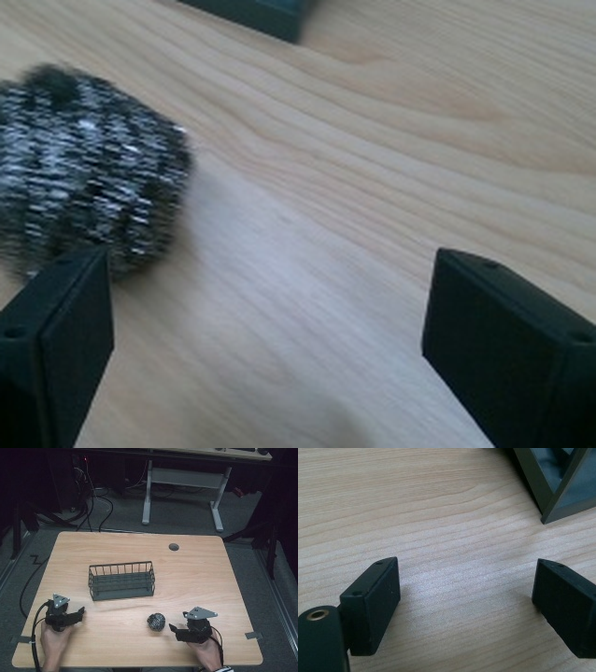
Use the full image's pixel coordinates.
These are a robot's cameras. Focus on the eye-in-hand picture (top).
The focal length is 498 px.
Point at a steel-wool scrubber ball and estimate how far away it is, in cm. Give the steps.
Pixel: (69, 200)
Endpoints: (14, 276), (125, 93)
Size in pixels = sqrt((125 - 14)^2 + (276 - 93)^2) = 214 px
True size ≈ 5.4 cm
Distance = focal length * true size / size in pixels = 498 * 5.4 / 214 = 12.6 cm
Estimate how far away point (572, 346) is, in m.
0.065
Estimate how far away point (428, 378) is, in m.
0.134
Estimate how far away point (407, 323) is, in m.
0.141
